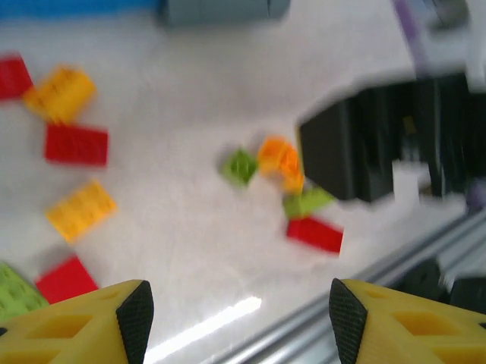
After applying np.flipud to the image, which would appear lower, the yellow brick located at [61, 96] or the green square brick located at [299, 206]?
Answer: The yellow brick.
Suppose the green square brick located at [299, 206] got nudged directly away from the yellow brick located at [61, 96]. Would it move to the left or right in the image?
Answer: Right.
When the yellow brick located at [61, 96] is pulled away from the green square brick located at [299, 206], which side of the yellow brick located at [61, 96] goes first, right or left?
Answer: Left.
